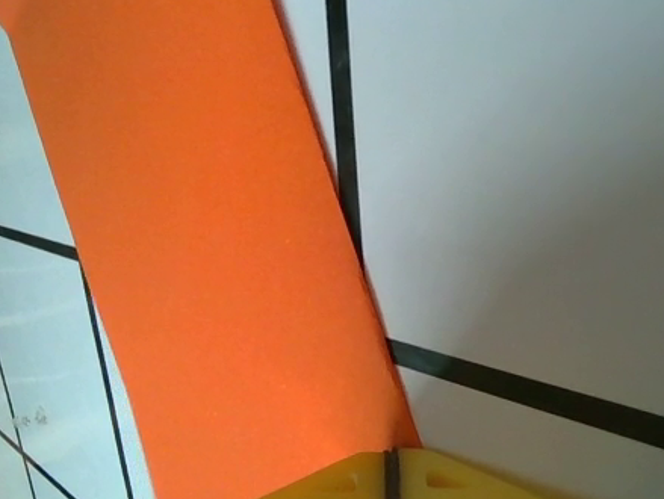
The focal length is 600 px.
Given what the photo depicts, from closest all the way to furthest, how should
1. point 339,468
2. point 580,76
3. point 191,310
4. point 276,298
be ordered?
point 580,76 < point 339,468 < point 276,298 < point 191,310

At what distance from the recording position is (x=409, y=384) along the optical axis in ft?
0.291

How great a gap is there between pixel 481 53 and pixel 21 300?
0.621 ft

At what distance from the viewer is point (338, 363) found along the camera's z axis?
97 mm

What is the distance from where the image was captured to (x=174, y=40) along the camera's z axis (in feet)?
0.353

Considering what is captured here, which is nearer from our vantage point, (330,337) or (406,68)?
(406,68)

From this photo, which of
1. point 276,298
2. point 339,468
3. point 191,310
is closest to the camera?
point 339,468

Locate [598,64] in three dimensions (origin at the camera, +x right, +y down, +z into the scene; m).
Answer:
(0.027, -0.019, 0.059)

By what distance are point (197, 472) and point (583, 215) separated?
0.114 m

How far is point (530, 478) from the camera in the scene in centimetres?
7.7

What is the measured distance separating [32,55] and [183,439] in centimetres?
10.0

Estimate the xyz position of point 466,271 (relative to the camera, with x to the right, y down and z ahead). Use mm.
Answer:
(17, 3, 76)

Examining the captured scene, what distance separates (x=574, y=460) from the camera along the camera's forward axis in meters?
0.071

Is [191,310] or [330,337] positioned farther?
[191,310]

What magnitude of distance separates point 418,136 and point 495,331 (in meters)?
0.027

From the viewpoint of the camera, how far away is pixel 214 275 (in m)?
0.117

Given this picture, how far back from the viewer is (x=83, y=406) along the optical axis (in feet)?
0.628

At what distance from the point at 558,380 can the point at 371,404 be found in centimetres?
3.3

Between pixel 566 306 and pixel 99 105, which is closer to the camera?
pixel 566 306

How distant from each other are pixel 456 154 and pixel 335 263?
28mm

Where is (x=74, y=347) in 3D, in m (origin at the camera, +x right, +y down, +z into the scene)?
(-0.076, 0.029, 0.184)

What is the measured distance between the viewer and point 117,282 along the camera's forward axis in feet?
0.488

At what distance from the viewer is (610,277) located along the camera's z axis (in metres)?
0.063
